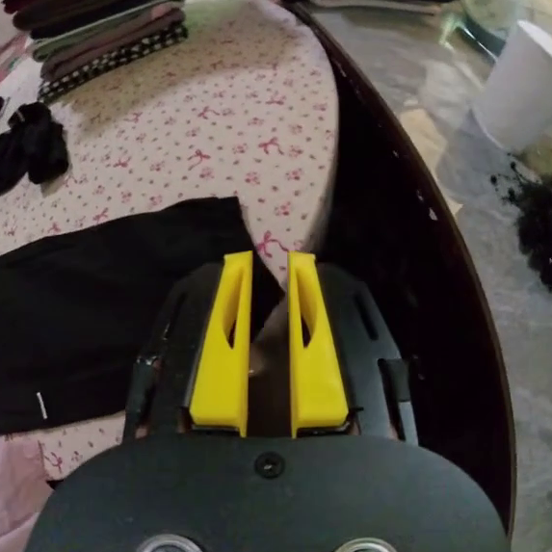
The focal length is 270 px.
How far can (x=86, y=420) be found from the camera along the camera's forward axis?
0.860 ft

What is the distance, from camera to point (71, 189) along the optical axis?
0.35 m

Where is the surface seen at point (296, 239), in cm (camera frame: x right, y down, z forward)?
(2.3, -4.2, 30.6)

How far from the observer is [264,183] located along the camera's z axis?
326 millimetres

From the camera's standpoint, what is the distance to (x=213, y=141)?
350 mm

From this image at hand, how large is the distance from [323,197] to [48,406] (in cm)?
45.6

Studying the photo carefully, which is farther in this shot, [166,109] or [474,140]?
[166,109]

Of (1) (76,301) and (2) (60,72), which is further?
(2) (60,72)

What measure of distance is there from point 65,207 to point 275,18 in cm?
59.6

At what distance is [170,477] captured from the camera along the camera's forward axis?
4.4cm

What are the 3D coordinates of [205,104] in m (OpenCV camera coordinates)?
(-0.112, -0.274, 0.373)

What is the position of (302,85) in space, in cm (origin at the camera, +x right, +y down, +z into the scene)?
(4.6, -30.7, 37.3)

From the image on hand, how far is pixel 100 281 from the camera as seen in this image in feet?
0.98

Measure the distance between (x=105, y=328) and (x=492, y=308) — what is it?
44.0 cm

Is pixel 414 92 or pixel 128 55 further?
pixel 128 55

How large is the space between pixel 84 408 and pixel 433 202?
0.50 metres

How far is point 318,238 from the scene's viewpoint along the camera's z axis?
0.32 m

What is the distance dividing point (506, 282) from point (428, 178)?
6.02 inches

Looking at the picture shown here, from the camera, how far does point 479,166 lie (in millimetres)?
275

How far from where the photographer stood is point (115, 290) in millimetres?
296

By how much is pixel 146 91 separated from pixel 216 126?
0.658 feet
